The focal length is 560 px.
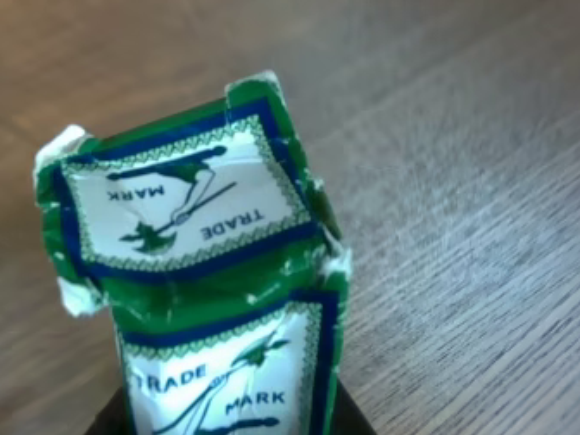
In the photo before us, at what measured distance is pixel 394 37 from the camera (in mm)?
147

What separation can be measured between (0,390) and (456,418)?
5.22 inches

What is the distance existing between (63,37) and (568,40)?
0.484ft

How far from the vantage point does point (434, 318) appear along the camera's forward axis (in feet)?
0.554

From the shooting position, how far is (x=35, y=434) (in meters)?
0.120

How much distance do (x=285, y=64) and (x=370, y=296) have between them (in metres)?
0.066

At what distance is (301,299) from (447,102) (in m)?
0.113

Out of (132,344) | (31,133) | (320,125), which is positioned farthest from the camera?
(320,125)

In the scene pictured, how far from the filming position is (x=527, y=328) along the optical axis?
0.618 feet

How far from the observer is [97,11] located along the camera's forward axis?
4.42 inches

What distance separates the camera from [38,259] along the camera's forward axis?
115mm

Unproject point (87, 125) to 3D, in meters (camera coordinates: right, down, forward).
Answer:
(-0.043, -0.020, 0.115)

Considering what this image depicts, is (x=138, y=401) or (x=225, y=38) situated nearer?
(x=138, y=401)

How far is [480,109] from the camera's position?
0.540ft

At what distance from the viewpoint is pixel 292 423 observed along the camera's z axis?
0.067 meters

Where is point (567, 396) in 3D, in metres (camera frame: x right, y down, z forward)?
(0.094, 0.061, 0.203)

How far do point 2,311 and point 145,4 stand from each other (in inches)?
2.84

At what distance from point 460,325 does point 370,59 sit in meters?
0.084

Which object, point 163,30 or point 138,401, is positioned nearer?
point 138,401

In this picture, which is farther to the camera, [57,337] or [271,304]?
[57,337]

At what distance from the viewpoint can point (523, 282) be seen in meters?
0.184

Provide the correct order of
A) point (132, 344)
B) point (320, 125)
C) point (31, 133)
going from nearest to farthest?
1. point (132, 344)
2. point (31, 133)
3. point (320, 125)

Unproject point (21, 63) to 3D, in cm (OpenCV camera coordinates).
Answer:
(-5.4, -3.1, 10.7)
